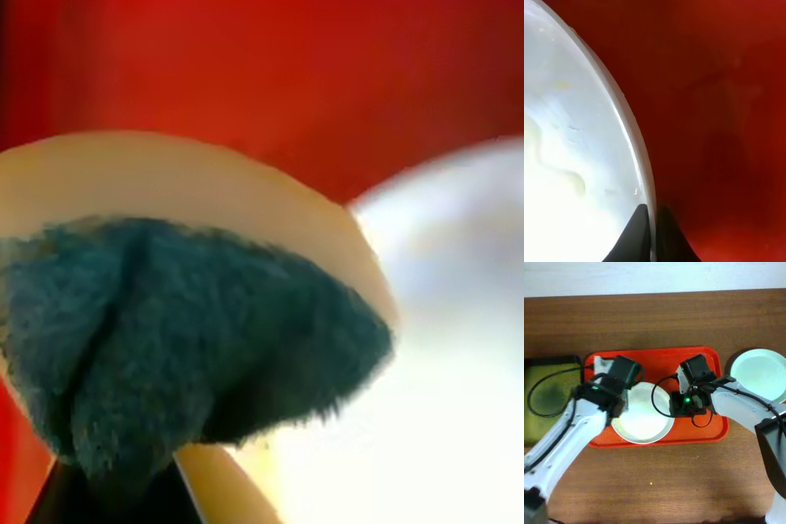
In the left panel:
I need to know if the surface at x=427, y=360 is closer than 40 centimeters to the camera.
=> Yes.
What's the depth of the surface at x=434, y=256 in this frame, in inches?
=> 7.9 inches.
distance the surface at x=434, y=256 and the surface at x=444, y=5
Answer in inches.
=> 3.0 inches.
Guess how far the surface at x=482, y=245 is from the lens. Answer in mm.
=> 199 millimeters.
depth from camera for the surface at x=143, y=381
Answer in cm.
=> 7.3 centimeters.
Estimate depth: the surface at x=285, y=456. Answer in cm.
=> 20.0 centimeters.
